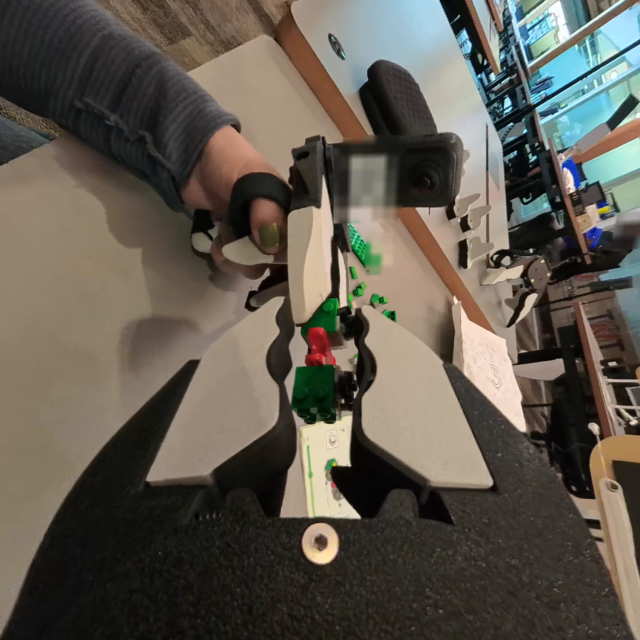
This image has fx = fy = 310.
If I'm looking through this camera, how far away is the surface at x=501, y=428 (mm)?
72 mm, roughly.
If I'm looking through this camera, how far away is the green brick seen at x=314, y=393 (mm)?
119 mm, roughly.
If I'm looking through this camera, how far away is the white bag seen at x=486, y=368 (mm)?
498 mm, roughly.
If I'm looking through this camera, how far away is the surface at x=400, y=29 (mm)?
696 mm, roughly.
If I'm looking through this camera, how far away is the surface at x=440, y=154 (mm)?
200 mm, roughly.
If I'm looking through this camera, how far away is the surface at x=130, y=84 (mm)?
192 mm, roughly.
